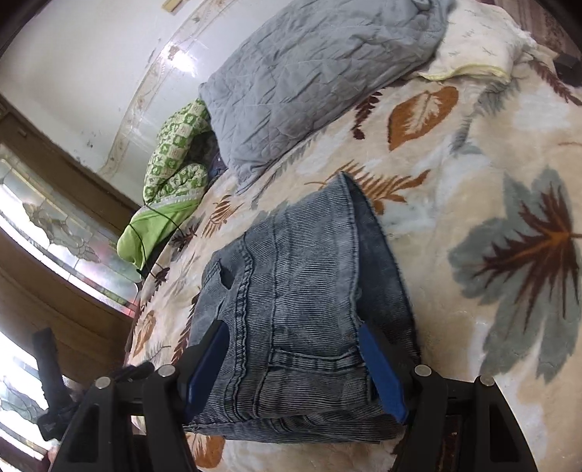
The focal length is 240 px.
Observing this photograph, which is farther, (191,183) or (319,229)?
(191,183)

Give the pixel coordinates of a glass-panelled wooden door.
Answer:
(48, 235)

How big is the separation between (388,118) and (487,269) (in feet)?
0.950

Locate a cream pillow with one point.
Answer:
(477, 54)

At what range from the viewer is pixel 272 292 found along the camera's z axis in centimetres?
17.7

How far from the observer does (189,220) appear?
2.270 feet

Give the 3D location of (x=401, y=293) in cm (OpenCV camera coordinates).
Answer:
(7.0, 3.5, 13.4)

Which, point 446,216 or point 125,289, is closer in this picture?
point 446,216

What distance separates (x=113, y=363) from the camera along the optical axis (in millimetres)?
744

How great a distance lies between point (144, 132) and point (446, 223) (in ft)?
4.141

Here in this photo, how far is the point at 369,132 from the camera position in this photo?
0.327 metres

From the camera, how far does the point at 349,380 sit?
0.356 ft

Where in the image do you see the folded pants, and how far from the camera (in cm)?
[299, 304], 15.6 cm

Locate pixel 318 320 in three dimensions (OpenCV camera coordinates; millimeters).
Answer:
(18, 53, 142)

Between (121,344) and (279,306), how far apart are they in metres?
1.124

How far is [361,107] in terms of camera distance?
0.385m

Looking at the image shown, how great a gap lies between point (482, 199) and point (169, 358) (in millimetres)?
470

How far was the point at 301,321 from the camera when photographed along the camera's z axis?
0.489ft

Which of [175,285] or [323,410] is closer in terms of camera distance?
[323,410]

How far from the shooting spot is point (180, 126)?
634 mm
